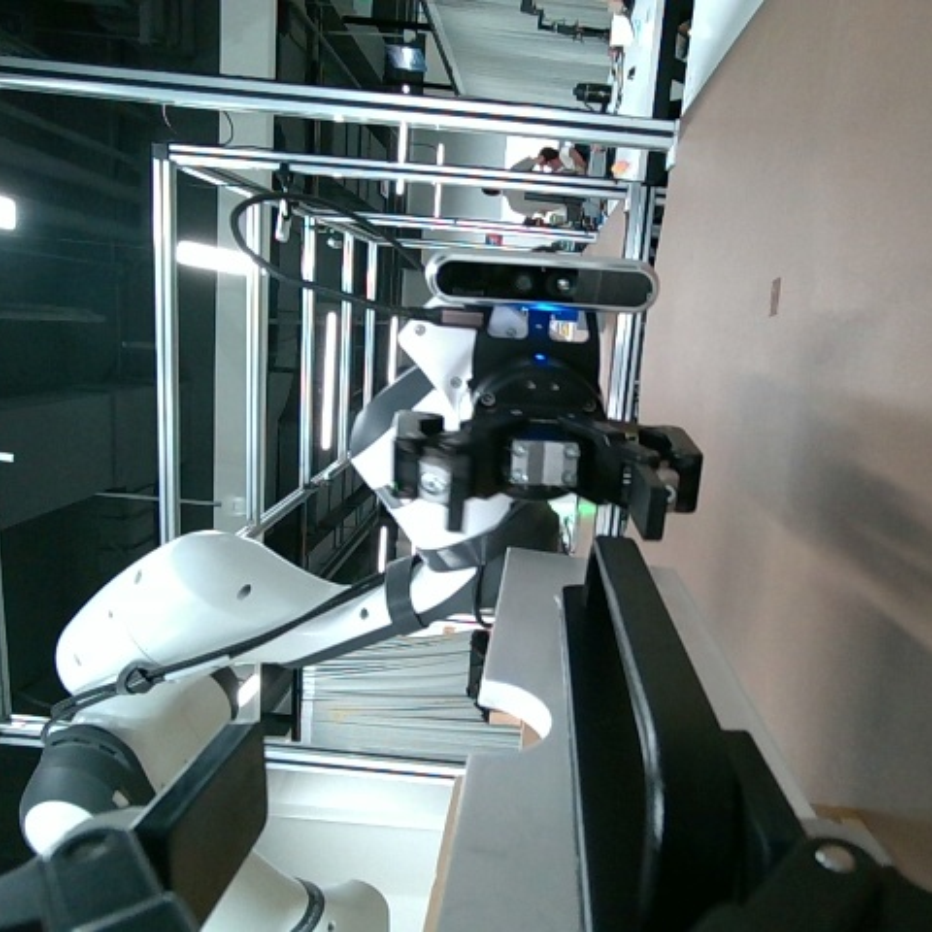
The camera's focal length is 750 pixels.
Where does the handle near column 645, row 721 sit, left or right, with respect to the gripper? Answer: Right
